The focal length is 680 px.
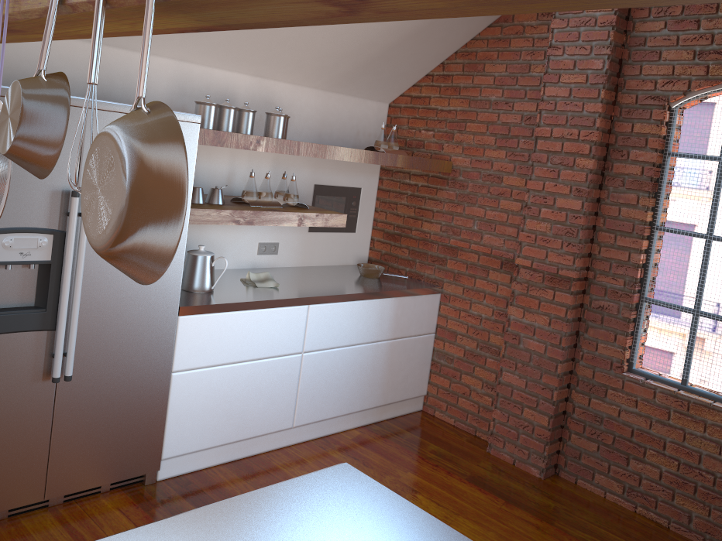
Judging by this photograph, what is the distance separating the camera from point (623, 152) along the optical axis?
3.71 meters

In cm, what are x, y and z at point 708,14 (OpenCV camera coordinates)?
(177, -130, 337)

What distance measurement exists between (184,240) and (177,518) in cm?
186

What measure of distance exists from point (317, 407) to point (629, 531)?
1.73 metres

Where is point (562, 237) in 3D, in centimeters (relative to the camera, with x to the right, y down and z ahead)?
(113, -19, 387)

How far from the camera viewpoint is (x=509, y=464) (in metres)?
4.15

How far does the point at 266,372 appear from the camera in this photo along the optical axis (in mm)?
3713

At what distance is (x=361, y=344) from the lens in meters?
4.19

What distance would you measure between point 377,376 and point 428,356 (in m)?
0.49

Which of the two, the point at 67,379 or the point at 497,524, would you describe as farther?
the point at 497,524

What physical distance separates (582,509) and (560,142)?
197cm

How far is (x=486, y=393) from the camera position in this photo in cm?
444

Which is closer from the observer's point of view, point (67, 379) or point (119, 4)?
point (119, 4)

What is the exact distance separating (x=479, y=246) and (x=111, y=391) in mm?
2393

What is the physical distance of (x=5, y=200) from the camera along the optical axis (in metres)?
1.28

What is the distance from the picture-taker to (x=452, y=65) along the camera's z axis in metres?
4.50

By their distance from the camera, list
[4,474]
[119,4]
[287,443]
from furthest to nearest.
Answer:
[287,443] > [4,474] > [119,4]

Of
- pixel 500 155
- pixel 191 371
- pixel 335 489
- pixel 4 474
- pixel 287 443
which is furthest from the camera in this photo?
pixel 500 155

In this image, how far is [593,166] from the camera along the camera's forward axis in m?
3.70

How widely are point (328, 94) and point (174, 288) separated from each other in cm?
194

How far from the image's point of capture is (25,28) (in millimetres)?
1445

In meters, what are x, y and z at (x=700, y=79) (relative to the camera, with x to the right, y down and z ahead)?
(1.74, -0.98, 3.42)

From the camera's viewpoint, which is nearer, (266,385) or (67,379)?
(67,379)
